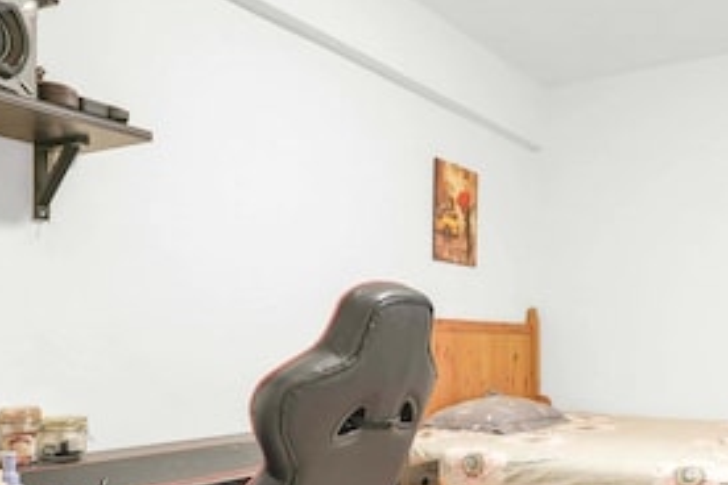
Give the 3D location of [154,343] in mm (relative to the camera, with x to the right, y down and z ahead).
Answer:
(-677, 357, 2671)

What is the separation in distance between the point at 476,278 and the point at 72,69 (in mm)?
2438

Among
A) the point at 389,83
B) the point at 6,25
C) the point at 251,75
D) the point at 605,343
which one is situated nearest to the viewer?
the point at 6,25

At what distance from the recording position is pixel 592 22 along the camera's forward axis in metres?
4.03

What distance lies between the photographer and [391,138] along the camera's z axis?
3.78 meters

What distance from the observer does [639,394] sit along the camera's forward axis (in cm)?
438

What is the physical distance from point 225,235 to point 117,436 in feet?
2.69

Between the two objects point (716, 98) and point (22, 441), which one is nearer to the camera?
point (22, 441)

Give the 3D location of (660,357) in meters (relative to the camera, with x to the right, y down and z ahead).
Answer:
(1.83, 0.69, 4.33)

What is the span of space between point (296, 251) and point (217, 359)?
1.94 ft

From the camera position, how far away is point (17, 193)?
7.83 ft

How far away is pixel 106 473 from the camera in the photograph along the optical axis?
2.05 m

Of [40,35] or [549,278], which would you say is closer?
[40,35]

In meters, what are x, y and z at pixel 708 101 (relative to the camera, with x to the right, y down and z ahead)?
(2.06, -0.84, 4.36)

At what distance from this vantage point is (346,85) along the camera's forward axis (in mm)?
3548

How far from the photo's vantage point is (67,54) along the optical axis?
253cm

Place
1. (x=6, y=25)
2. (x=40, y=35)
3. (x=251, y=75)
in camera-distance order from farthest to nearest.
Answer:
(x=251, y=75) → (x=40, y=35) → (x=6, y=25)

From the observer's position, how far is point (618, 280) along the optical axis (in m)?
4.59

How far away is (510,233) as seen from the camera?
185 inches

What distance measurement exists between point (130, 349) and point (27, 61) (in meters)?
0.93

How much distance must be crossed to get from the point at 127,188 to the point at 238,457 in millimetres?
948

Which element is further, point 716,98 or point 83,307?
point 716,98

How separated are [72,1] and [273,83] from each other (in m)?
0.81
